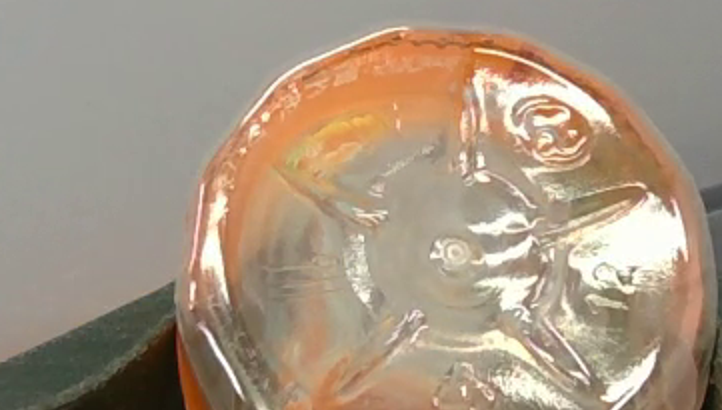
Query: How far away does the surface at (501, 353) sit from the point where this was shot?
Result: 8.6 centimetres.
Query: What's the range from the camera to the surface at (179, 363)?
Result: 9.6 centimetres.
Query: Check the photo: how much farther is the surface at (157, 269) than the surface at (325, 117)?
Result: 50.8 centimetres.
